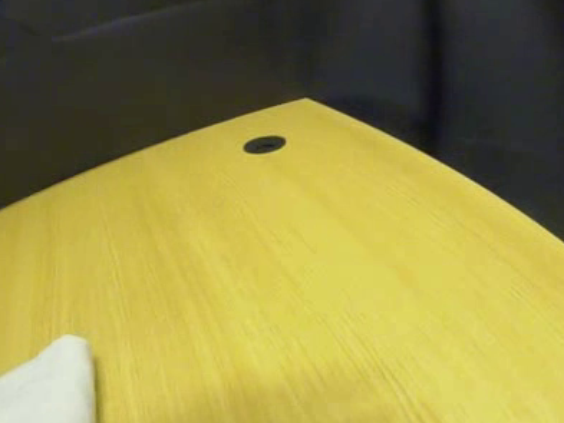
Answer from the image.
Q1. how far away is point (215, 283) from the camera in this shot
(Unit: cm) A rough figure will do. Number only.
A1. 38

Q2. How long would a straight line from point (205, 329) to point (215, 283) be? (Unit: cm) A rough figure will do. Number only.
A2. 6

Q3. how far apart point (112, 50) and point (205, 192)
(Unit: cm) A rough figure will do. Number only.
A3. 27

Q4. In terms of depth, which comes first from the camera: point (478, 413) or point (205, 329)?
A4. point (478, 413)

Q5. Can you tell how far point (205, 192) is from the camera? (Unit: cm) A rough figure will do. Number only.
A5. 53

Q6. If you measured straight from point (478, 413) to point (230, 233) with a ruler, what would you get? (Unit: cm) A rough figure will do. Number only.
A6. 29

